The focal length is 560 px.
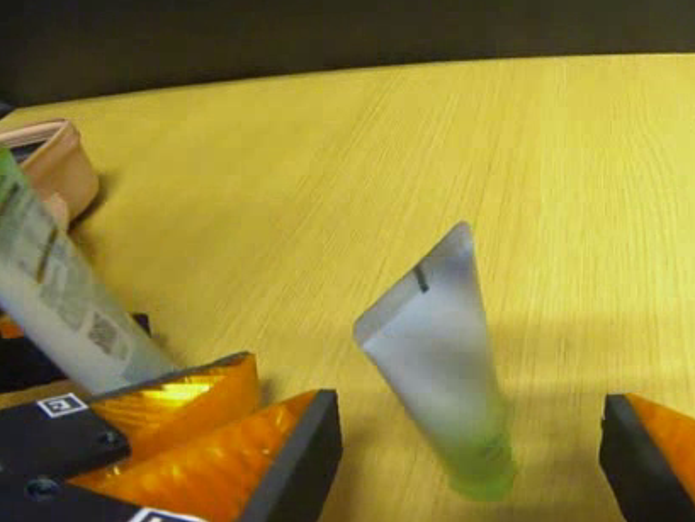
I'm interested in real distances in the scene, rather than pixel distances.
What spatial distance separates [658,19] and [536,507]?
0.447 m

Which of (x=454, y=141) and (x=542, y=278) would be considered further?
(x=454, y=141)

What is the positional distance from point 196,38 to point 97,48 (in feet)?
0.495

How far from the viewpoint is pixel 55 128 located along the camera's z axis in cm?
40.3

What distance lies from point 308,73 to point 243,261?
302mm

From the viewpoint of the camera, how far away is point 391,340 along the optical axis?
0.118 meters

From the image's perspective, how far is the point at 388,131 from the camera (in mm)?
413

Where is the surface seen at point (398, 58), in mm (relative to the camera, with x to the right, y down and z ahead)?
(45, -221, 494)

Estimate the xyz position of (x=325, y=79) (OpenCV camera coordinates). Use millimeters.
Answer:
(-27, -205, 523)

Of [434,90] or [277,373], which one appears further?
[434,90]

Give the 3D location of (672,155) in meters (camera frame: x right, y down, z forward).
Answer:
(0.209, -0.073, 0.302)

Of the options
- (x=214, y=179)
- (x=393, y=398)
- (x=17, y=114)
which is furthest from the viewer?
(x=17, y=114)

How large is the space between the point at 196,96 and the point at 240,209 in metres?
0.276

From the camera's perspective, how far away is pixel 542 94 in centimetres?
40.1

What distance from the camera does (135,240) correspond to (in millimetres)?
385

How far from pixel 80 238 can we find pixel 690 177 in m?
0.446

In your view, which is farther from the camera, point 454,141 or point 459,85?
point 459,85

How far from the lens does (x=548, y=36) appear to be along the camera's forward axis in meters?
0.427

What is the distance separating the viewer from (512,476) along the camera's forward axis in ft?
0.600

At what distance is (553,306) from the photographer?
9.66 inches

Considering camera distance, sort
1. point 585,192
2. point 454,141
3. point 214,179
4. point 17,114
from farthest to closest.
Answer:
point 17,114 > point 214,179 > point 454,141 > point 585,192

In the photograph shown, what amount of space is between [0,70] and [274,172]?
56.5 centimetres

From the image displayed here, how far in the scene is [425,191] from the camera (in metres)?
0.344
